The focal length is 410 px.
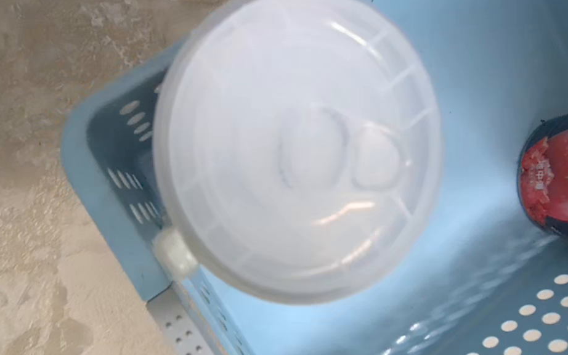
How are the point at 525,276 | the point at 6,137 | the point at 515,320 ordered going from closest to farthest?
1. the point at 6,137
2. the point at 515,320
3. the point at 525,276

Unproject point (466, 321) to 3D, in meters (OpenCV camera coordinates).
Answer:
(0.114, 0.086, 0.255)

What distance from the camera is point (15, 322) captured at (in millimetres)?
199

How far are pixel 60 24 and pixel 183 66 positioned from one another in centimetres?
16.5

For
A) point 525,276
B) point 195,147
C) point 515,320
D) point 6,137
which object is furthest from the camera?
point 525,276

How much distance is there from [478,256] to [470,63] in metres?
0.11

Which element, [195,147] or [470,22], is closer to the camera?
[195,147]

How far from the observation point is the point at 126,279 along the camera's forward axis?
212 mm

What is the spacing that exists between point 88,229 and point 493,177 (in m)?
0.24

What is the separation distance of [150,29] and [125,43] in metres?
0.01

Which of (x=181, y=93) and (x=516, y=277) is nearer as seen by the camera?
(x=181, y=93)

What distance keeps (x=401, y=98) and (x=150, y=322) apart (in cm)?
17.8

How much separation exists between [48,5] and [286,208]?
19.3 centimetres

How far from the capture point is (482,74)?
0.27 metres

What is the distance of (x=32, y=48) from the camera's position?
8.31 inches

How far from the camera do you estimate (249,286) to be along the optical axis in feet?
0.28

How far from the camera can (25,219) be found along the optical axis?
204 millimetres

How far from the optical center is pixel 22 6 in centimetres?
21.1

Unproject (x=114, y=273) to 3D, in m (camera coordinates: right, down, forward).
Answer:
(-0.090, 0.048, 0.211)

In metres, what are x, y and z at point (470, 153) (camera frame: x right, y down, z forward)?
(0.115, -0.012, 0.263)

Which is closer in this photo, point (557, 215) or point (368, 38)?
point (368, 38)

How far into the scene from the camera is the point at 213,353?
137 millimetres

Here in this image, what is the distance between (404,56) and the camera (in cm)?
9.6
